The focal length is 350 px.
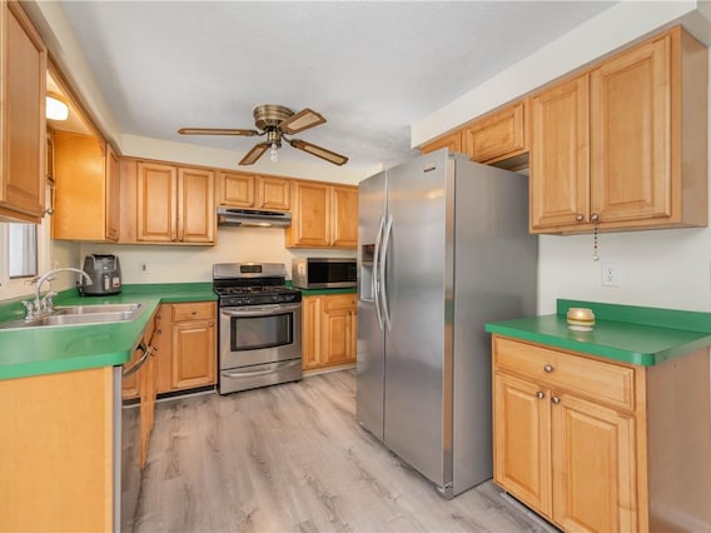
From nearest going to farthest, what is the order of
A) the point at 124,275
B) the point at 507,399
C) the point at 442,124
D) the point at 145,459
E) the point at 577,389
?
the point at 577,389
the point at 507,399
the point at 145,459
the point at 442,124
the point at 124,275

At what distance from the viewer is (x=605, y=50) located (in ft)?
5.21

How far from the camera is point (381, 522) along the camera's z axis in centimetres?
164

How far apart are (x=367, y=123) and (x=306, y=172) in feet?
4.35

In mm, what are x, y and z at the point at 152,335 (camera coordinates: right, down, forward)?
(-1443, 492, 2449)

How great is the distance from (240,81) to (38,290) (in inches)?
65.9

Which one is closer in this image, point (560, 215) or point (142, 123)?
point (560, 215)

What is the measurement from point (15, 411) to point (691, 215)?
2.51 meters

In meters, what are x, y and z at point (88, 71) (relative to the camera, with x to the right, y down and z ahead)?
(-1.56, -1.13, 2.01)

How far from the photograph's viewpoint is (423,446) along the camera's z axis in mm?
1931

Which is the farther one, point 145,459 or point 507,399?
point 145,459

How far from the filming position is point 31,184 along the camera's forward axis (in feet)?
4.24

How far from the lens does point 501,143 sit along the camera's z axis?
6.86ft

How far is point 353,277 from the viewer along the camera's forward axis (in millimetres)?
4062

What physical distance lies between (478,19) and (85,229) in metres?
2.89

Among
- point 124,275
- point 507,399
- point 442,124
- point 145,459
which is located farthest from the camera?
point 124,275

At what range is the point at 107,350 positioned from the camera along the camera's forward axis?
113cm

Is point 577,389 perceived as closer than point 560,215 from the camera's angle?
Yes

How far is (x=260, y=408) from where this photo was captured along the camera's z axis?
288cm

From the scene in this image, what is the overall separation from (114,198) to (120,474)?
249cm

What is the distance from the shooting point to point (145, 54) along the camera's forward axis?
1.90 m

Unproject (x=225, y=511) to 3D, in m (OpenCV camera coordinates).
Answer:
(-0.64, 1.20, 1.70)

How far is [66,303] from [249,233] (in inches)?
72.0
